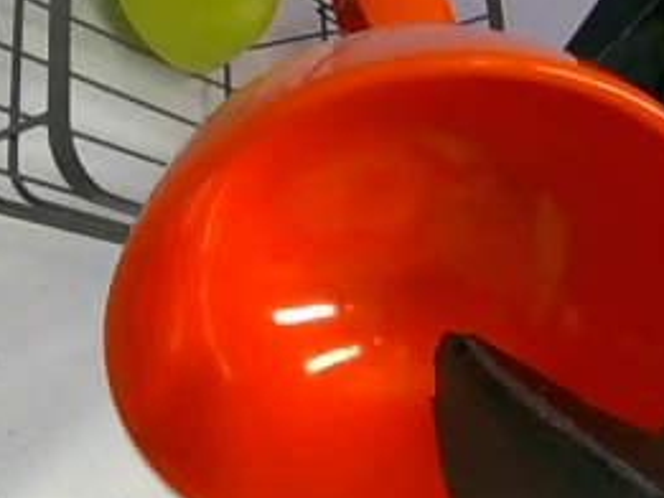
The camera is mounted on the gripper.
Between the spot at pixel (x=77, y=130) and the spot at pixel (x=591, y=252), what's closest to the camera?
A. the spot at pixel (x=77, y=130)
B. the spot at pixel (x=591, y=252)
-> B. the spot at pixel (x=591, y=252)
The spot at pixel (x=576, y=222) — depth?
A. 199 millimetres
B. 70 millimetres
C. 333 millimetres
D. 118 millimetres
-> A. 199 millimetres
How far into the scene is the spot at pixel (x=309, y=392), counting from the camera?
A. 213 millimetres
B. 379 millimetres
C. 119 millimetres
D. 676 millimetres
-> A. 213 millimetres
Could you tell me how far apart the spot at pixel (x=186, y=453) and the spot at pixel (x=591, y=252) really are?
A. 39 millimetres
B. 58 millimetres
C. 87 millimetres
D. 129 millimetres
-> C. 87 millimetres
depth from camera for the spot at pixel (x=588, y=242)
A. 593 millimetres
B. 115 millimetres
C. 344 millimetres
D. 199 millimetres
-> D. 199 millimetres
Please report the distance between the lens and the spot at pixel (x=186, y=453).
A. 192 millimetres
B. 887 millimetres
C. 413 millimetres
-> A. 192 millimetres
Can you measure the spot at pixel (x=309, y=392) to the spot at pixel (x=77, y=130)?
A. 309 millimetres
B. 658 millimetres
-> A. 309 millimetres
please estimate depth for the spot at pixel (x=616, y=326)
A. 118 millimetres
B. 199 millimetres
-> B. 199 millimetres
